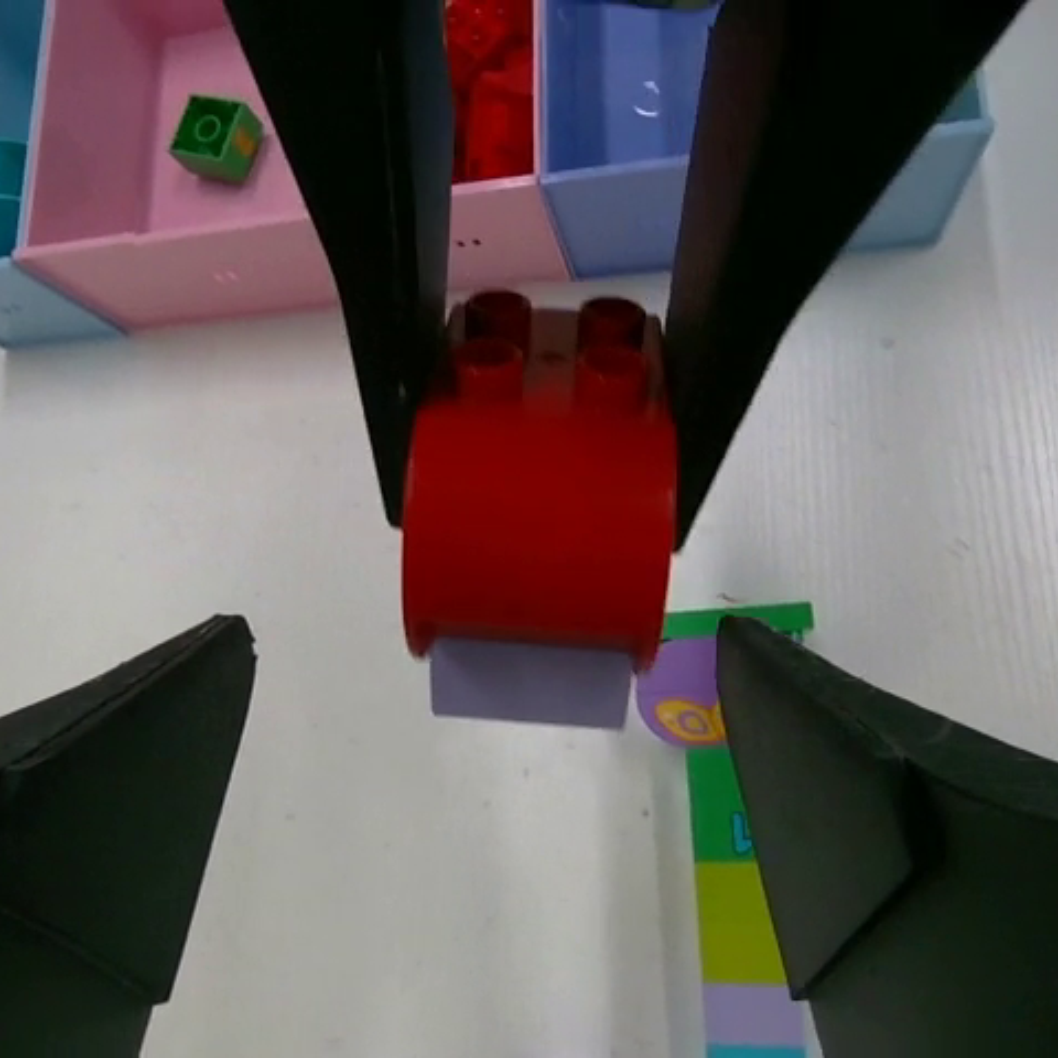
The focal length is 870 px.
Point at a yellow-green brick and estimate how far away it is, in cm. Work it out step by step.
Position in the image: (737, 931)
Edges: (735, 862), (744, 983)
Size in the image = sqrt((744 - 735)**2 + (983 - 862)**2) = 121 px
Physical size ~ 3.8 cm
Depth = focal length * physical size / size in the image = 870 * 3.8 / 121 = 27.3 cm
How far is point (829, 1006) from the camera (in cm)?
9.9
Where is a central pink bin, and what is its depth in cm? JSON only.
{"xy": [148, 243], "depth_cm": 34.4}
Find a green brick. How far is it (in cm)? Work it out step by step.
Position in the image: (219, 137)
Edges: (180, 125), (257, 151)
Size in the image = sqrt((257 - 180)**2 + (151 - 125)**2) = 81 px
Physical size ~ 3.9 cm
Depth = focal length * physical size / size in the image = 870 * 3.9 / 81 = 41.9 cm
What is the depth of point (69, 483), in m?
0.417
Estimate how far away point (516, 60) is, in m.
0.371
